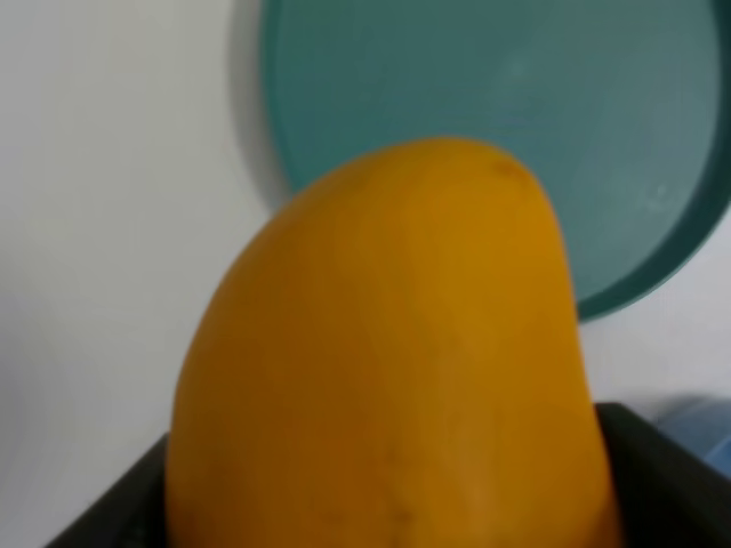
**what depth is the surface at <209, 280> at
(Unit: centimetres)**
29.4 centimeters

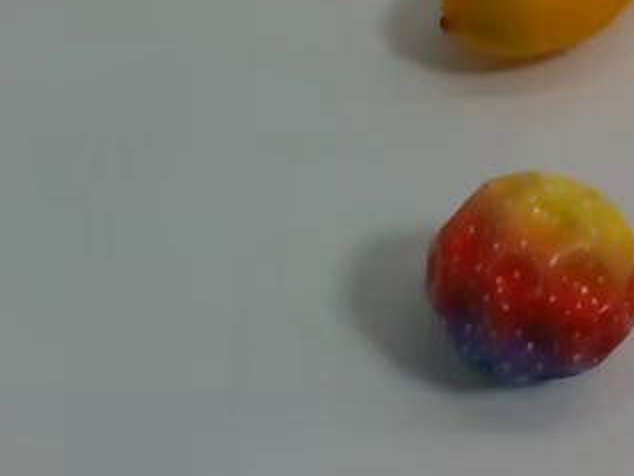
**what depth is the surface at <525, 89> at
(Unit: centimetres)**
52.1 centimeters

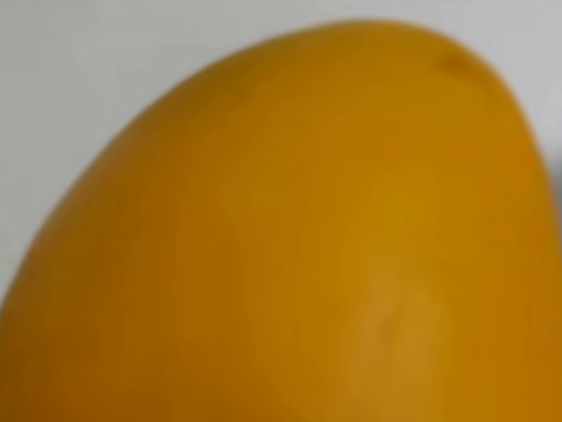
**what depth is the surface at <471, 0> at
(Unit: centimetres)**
28.2 centimeters

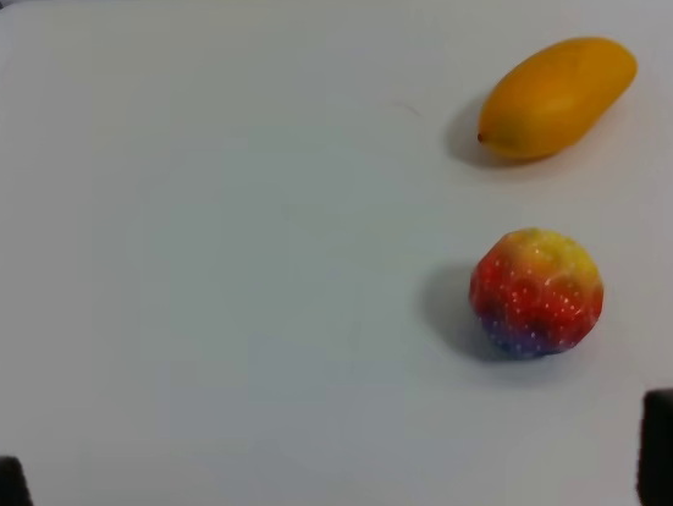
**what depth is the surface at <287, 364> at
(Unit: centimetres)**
42.8 centimeters

